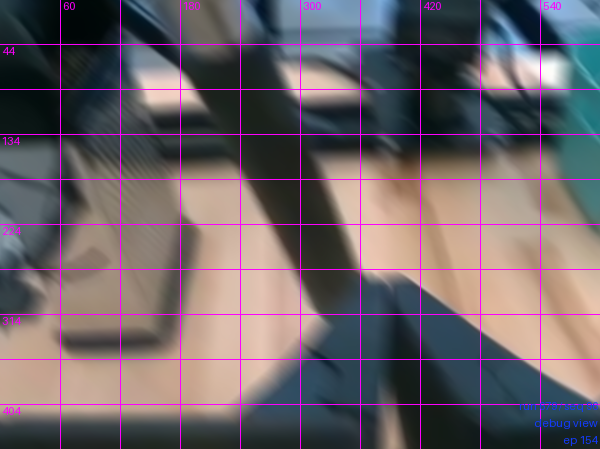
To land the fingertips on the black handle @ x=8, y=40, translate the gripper 15.8 centimetres to the left, 3.5 centimetres up and 16.5 centimetres forward.
